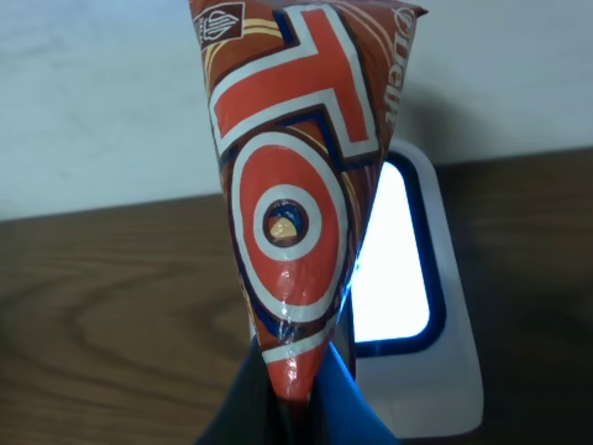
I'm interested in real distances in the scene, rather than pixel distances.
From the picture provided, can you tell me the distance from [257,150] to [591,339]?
0.205m

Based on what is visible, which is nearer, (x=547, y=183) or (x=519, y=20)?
(x=519, y=20)

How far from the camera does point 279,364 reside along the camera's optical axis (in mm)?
66

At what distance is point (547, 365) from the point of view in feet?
0.634

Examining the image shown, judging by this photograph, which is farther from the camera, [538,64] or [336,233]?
[538,64]

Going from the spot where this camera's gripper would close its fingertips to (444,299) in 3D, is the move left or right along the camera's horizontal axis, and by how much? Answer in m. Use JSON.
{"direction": "right", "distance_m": 0.059}

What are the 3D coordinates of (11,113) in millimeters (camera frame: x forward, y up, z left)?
(250, 71, 184)

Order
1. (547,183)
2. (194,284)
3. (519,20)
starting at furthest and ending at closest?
(194,284), (547,183), (519,20)

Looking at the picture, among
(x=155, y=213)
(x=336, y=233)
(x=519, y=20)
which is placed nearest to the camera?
(x=336, y=233)

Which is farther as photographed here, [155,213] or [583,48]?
[155,213]

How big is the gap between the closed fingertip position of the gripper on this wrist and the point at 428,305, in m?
0.080

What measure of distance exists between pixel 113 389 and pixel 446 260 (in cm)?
22.0

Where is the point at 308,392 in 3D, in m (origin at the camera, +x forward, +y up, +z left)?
(0.067, -0.028, -0.002)

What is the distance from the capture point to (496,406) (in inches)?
7.49

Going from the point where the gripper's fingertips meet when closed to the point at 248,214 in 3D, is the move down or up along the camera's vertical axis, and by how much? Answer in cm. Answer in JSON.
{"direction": "up", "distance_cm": 3.6}

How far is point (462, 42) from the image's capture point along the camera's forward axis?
7.40 inches

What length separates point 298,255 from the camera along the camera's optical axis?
65 millimetres

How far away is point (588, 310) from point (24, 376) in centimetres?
35.3

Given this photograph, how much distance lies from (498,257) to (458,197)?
46 millimetres

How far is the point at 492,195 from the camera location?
249 millimetres

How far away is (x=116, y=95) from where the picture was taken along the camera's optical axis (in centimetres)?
23.1

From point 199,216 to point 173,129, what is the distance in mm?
80

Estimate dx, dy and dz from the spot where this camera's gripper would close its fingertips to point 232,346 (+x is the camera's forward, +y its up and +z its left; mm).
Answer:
(150, -42, 36)

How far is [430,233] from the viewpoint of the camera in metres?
0.158

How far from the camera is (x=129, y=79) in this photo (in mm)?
221

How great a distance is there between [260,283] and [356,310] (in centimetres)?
10.2

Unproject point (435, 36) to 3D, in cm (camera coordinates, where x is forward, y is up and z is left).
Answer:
(18.6, 8.6, -6.4)
